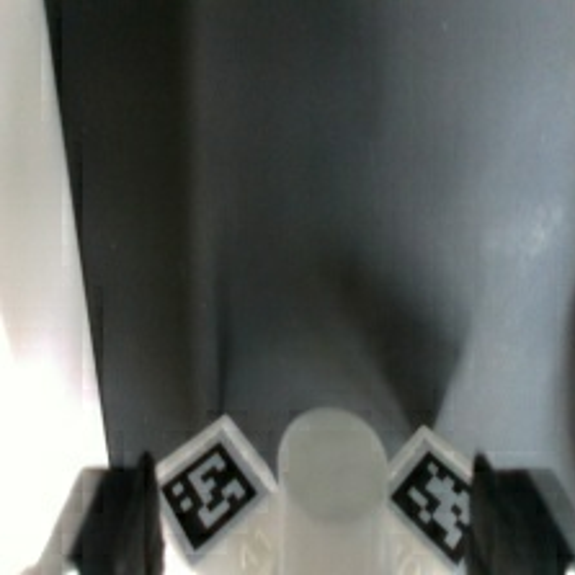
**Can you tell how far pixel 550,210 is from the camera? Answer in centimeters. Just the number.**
10.2

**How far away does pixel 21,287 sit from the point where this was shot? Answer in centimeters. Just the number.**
9.3

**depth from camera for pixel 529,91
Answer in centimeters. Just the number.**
9.2

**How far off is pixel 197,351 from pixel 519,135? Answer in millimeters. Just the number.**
94

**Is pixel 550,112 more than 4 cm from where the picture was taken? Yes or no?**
Yes

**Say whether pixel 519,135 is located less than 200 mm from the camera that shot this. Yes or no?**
Yes

